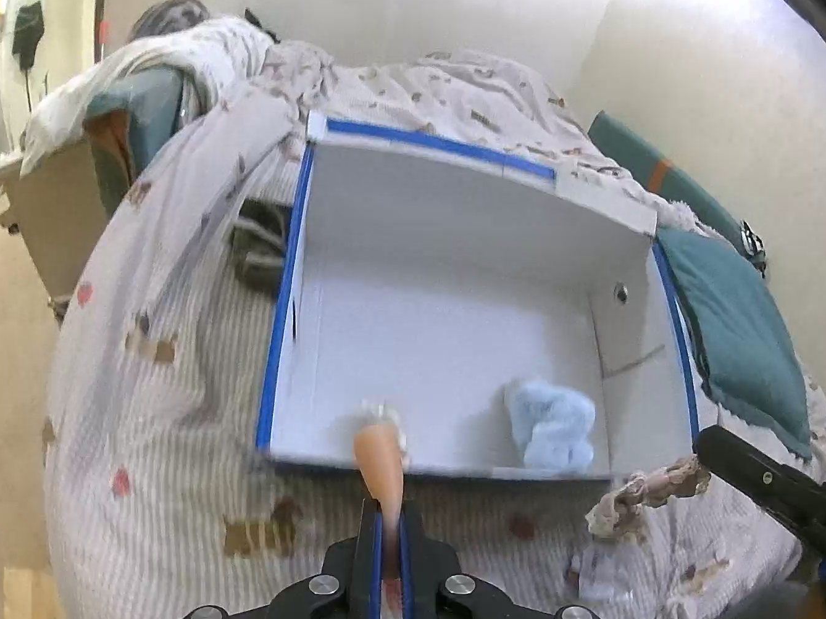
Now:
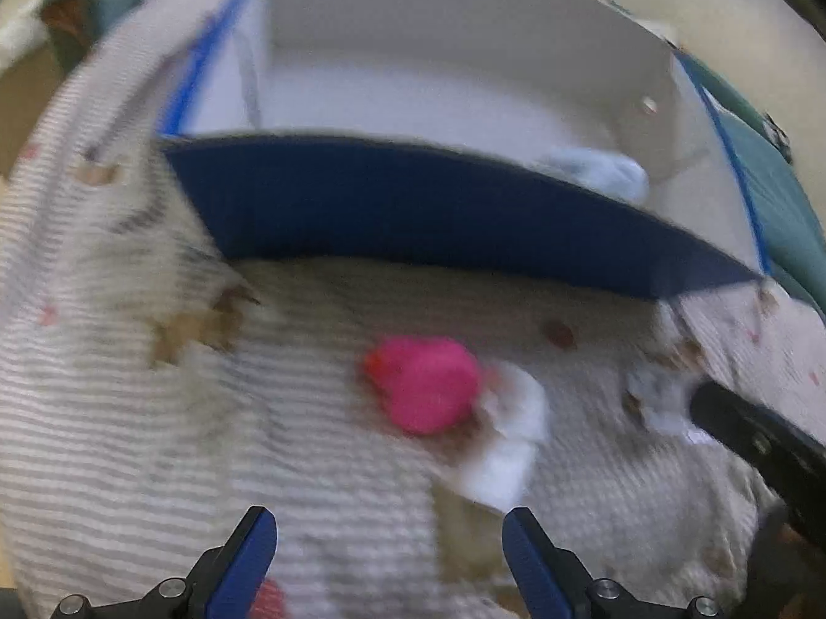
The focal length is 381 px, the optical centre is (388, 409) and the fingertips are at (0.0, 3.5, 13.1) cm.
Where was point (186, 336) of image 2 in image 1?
[252, 537]
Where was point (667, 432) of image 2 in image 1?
[596, 597]
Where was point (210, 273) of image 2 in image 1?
[265, 485]
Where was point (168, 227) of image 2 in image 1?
[225, 430]
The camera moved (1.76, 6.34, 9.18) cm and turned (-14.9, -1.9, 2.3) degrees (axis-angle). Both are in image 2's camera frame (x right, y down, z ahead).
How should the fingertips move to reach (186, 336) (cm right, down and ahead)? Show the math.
Match in image 1: (252, 537)
Lens distortion: too large to triangulate
Depth by eye ~ 16.1 cm
Right of the camera ~ -9.7 cm
Down from the camera ~ -3.5 cm
Offset = (right, down, depth) - fingertips = (-9.7, -3.5, 16.1) - (0.0, 3.5, 13.1) = (-9.7, -7.0, 3.0) cm
Between the fingers? no
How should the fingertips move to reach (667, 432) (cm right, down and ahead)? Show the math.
Match in image 1: (596, 597)
Lens distortion: large, but it has little effect on this depth
Corrected for the turn = (596, 597) rotated by (14.9, 1.9, -2.3) degrees = (599, 480)
Disparity in x = 599 - 667 = -68 px
Pixels from centre = 599 - 388 = 211 px
Depth = (focal length * move right - pixels from centre * move ahead) / disparity = (381 * 1.76 - 211 * 9.18) / (-68) = (670.56 - 1936.98) / (-68) = -1266.42 / (-68) = 18.6 cm
Right of the camera ~ 16.9 cm
Down from the camera ~ 1.4 cm
Offset = (right, down, depth) - fingertips = (16.9, 1.4, 18.6) - (0.0, 3.5, 13.1) = (16.9, -2.1, 5.5) cm
Between the fingers? no
